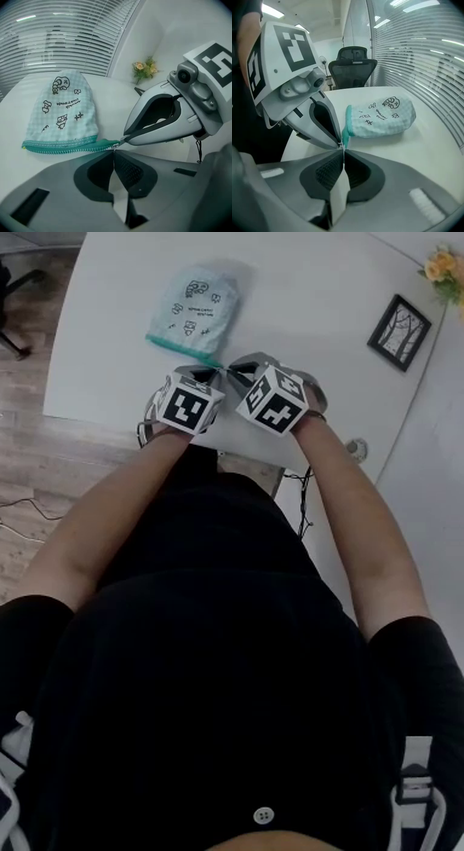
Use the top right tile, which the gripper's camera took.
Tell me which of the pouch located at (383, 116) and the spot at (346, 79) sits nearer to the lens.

pouch located at (383, 116)

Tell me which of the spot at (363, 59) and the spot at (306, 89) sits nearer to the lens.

spot at (306, 89)

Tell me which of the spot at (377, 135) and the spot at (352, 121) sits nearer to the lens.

spot at (377, 135)

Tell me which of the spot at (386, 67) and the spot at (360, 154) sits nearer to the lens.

spot at (360, 154)

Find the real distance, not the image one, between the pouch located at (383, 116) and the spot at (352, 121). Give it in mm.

81

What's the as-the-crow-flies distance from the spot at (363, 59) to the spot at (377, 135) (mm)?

714

